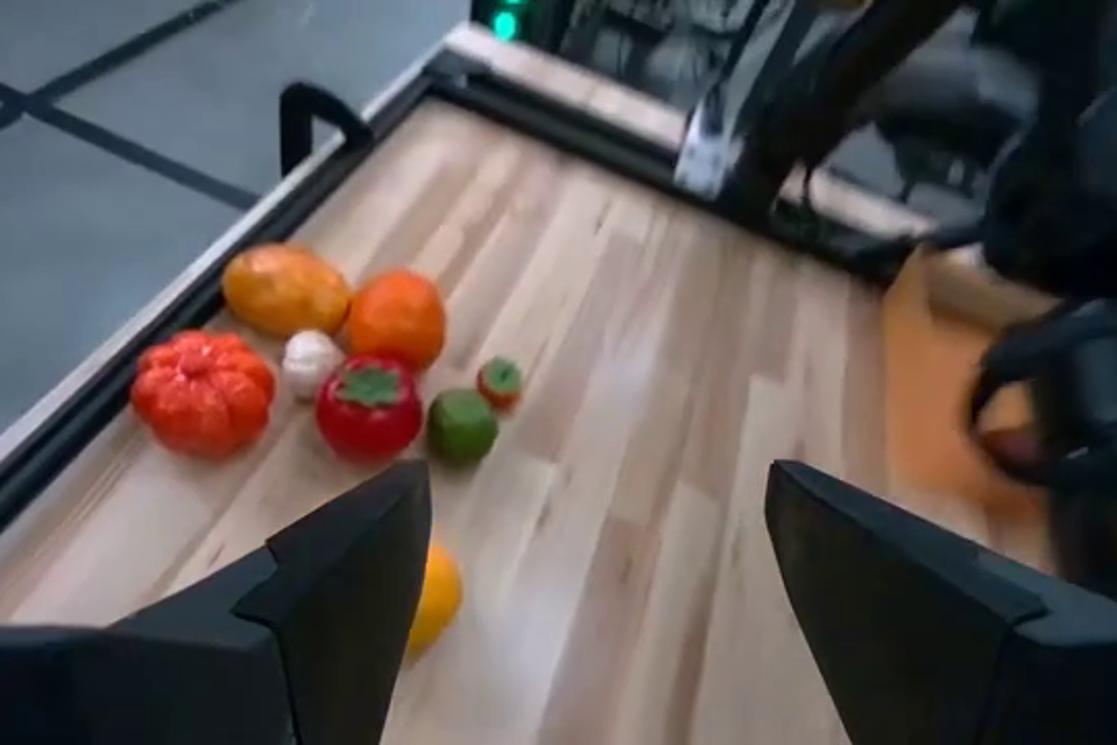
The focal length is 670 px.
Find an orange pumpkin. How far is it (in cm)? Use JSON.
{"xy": [203, 390], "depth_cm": 39.2}
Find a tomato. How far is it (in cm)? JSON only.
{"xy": [371, 404], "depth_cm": 40.7}
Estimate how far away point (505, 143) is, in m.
0.715
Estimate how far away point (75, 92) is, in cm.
188.4
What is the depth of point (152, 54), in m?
2.061
